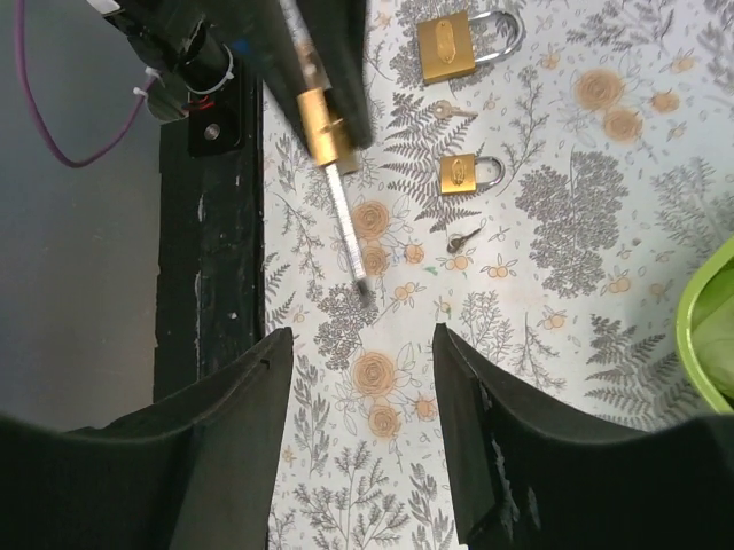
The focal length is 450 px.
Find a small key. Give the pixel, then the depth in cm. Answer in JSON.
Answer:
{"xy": [465, 240], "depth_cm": 40.1}

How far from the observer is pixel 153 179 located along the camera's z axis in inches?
20.82

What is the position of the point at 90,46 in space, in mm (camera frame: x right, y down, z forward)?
(-380, -320, 610)

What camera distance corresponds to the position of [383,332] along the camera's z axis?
16.24 inches

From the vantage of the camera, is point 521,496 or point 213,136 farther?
point 213,136

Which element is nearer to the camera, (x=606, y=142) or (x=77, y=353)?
(x=606, y=142)

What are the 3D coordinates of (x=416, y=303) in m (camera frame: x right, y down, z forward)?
(0.045, 0.021, 0.409)

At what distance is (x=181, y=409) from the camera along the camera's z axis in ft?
0.26

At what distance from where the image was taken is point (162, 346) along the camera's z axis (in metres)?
0.48

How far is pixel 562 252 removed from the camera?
1.255ft

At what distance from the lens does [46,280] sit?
0.55m

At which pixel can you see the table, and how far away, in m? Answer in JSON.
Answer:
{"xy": [574, 241], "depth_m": 0.382}

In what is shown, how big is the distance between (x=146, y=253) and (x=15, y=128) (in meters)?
0.32

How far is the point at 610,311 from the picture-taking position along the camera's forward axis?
363 mm

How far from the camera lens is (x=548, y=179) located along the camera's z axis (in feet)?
1.31

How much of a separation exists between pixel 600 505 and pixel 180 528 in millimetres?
57

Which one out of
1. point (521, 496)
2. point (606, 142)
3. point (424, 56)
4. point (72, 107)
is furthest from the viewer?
point (72, 107)

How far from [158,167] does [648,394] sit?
1.793ft

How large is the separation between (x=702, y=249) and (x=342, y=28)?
1.152 feet
